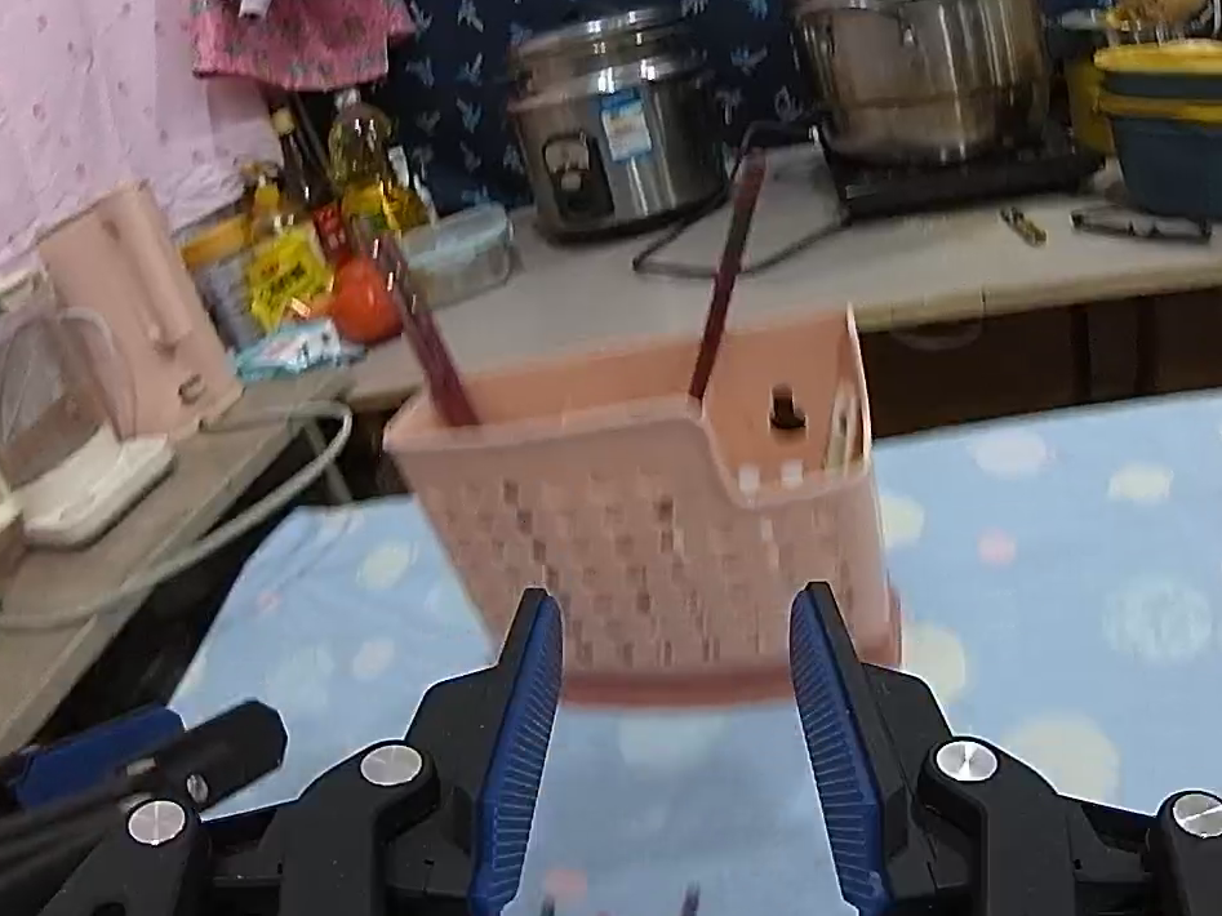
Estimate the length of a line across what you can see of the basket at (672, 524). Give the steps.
Actual size ≈ 15.3 cm
Edge pixels: (615, 349), (669, 703)
Size in the image = √((669 - 615)² + (703 - 349)²) = 358 px
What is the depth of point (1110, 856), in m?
0.065
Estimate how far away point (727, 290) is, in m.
0.301
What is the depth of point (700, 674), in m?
0.324
